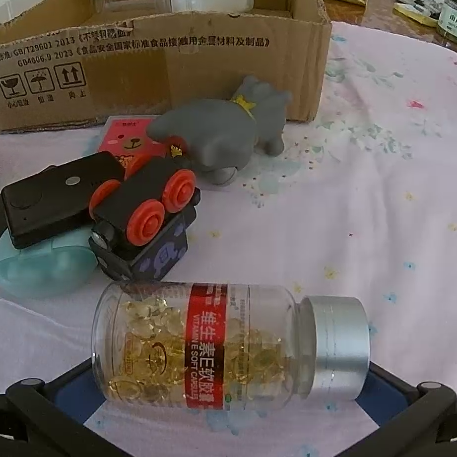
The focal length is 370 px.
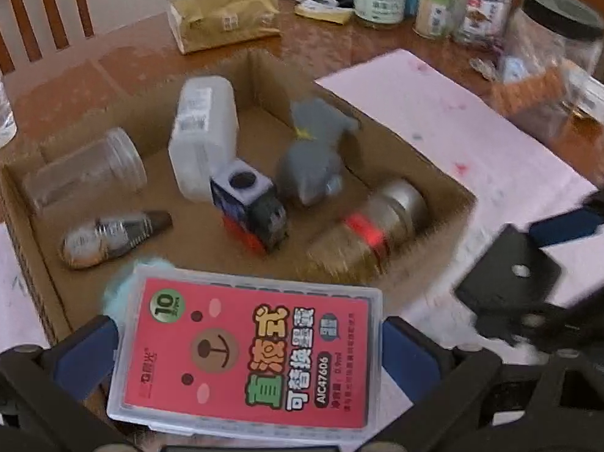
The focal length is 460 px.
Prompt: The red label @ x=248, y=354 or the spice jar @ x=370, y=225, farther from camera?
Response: the spice jar

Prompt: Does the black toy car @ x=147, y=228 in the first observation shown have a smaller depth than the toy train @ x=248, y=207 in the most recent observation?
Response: yes

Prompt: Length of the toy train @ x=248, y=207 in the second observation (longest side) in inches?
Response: approximately 2.4in

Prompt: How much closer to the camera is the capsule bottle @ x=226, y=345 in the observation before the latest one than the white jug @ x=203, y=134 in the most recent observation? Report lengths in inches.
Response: 7.9in

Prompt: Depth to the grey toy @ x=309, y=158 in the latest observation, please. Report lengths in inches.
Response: approximately 11.8in

